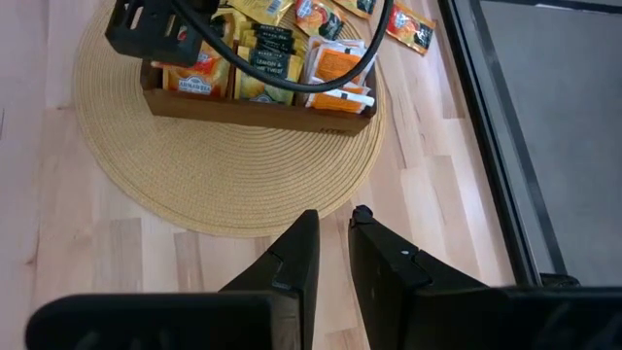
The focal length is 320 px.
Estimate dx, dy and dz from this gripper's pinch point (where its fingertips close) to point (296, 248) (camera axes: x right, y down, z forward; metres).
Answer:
(-0.013, 0.000, -0.034)

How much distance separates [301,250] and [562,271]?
1958mm

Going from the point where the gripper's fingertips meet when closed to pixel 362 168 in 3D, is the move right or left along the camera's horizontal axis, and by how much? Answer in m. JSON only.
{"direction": "right", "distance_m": 0.057}

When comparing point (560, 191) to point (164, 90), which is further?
point (560, 191)

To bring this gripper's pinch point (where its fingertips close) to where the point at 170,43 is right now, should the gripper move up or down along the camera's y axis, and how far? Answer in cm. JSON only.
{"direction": "up", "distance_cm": 10.2}

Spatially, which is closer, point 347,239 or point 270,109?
point 270,109

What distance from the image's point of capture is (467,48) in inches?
19.11

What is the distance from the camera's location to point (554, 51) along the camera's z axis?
1.936 m

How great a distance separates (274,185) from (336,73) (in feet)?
0.467

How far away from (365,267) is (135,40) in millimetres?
201

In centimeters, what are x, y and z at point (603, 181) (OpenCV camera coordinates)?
(164.8, 5.0, 175.7)

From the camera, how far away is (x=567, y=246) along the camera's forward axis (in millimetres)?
1572

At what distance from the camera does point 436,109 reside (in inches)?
17.99

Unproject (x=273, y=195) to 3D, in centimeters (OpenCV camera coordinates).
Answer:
(-4.0, 2.6, 36.1)

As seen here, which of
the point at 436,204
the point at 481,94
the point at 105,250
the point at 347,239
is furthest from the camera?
the point at 481,94

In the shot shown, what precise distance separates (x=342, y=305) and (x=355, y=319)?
2.1cm

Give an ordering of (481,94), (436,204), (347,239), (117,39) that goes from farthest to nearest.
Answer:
(481,94) > (436,204) > (347,239) > (117,39)

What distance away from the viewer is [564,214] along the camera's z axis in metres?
1.621

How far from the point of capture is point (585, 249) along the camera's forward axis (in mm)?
1600

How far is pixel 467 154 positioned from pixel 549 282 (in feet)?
0.658

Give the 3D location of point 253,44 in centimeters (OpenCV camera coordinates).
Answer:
(-5.7, -13.1, 32.4)

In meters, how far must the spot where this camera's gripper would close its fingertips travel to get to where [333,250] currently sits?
0.266

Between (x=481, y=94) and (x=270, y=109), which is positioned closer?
(x=270, y=109)

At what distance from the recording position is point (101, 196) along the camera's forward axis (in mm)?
317

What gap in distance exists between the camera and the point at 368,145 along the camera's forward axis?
0.409 metres

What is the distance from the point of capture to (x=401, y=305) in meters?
0.062

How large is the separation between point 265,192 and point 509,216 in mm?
329
